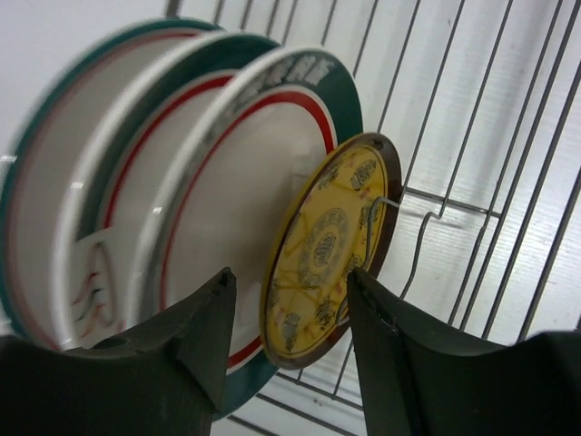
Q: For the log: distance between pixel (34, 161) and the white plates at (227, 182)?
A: About 7.0 centimeters.
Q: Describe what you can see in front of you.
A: Several plates are standing on edge in a wire rack against a pale surface. The larger ones are white with coloured bands near their rims, and a smaller patterned one stands at the end of the row. Your two dark gripper fingers reach in from the bottom of the view, close to the smaller plate.
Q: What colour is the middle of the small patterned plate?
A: The middle of the small plate is yellow, with a darker pattern on it.
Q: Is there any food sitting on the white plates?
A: No, the white plates have no food on them.
